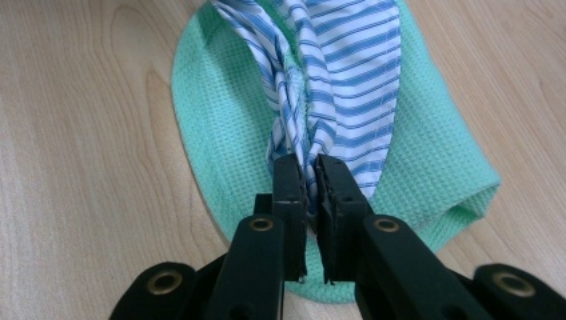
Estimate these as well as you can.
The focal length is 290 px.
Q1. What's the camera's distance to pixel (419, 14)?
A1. 192mm

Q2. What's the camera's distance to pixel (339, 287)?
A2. 104mm

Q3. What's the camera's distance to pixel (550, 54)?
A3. 204mm

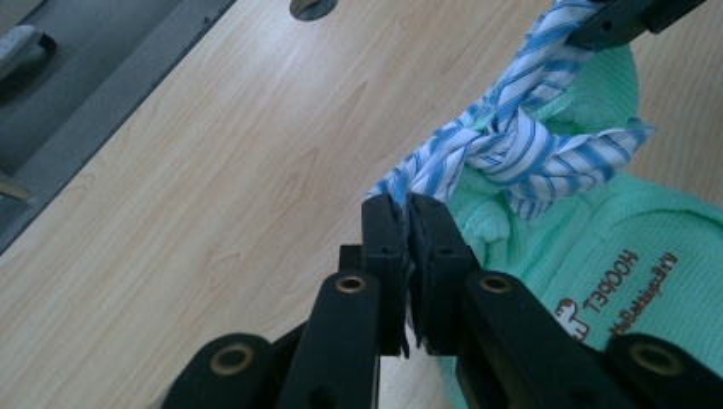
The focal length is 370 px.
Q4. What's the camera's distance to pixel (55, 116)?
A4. 1144mm

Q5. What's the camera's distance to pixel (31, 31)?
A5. 1204mm

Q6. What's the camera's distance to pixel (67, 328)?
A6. 272mm

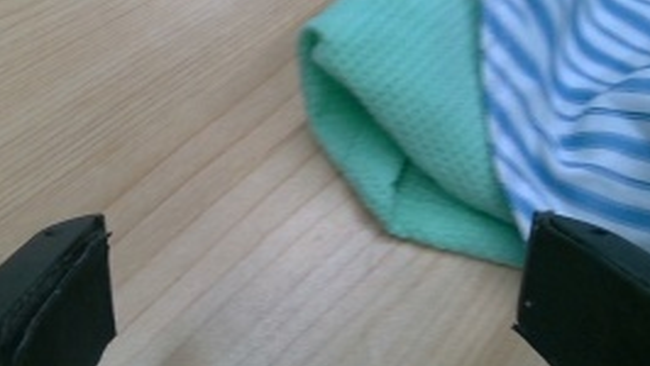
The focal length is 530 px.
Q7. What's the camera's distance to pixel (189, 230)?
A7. 144mm

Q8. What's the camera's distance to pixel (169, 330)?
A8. 131mm

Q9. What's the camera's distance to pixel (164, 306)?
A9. 134mm

